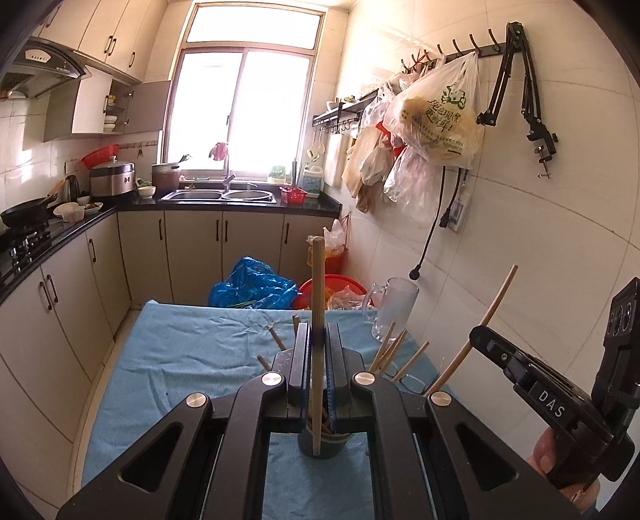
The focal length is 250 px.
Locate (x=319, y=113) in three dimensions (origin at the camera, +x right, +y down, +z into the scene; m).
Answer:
(0.005, -1.206, 1.662)

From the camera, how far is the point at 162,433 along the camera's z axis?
0.156 ft

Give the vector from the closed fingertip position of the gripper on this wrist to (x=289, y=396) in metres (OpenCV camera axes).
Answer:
(-0.009, 0.008, -0.057)

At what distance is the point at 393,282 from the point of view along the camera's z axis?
0.580 m

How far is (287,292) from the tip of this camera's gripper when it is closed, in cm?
69.6

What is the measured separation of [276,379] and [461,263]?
672 mm

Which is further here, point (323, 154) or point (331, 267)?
point (323, 154)

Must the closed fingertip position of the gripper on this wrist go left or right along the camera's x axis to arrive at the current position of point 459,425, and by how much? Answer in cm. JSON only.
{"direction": "right", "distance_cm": 4.1}

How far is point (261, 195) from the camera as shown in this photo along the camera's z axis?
1.596 m

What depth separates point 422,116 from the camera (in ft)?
1.532

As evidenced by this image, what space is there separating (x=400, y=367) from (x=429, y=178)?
0.544 meters

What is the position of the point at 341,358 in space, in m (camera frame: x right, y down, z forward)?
(0.009, 0.035, 0.091)

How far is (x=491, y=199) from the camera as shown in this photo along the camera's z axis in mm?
496

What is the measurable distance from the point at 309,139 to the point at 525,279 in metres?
1.729

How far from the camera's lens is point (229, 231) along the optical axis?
4.521 feet

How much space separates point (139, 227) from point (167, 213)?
0.225 m

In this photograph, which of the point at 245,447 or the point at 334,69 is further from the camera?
the point at 334,69

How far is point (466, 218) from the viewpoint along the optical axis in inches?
22.95

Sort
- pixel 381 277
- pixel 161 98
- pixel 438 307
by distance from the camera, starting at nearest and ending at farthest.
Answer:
1. pixel 438 307
2. pixel 381 277
3. pixel 161 98

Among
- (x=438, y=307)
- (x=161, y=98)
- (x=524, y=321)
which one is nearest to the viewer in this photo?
(x=524, y=321)

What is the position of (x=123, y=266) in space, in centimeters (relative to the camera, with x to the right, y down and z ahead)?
(-129.5, -0.1, 126.3)

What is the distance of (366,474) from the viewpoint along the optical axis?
0.889 feet

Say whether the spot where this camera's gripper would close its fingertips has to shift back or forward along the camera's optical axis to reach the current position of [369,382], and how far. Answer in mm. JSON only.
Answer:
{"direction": "back", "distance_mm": 54}

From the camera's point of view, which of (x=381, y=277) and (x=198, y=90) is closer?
(x=381, y=277)

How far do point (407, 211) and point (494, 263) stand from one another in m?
0.309

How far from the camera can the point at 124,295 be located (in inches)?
50.50

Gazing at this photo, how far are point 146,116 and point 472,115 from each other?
6.750 ft
